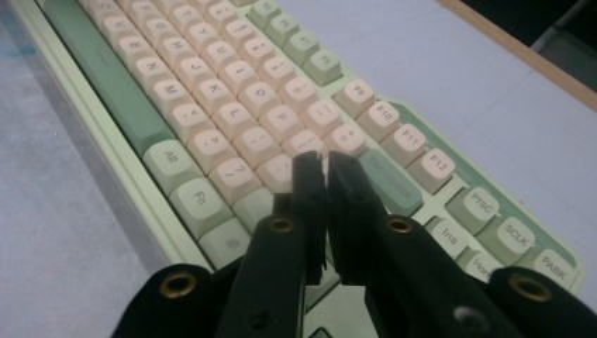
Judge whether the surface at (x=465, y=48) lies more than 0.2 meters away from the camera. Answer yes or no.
yes
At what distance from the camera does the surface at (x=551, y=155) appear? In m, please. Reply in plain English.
From the lens, the surface at (x=551, y=155) is about 0.241 meters away.
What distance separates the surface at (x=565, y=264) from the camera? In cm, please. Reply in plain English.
The distance from the camera to the surface at (x=565, y=264) is 13.2 centimeters.
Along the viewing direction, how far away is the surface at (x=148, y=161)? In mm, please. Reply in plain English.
The distance from the camera to the surface at (x=148, y=161) is 131 millimeters.
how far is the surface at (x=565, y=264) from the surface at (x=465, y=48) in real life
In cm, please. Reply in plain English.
The segment joining the surface at (x=465, y=48) and the surface at (x=565, y=264) has a length of 24.4 centimeters.
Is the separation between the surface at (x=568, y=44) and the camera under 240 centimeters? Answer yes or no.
yes
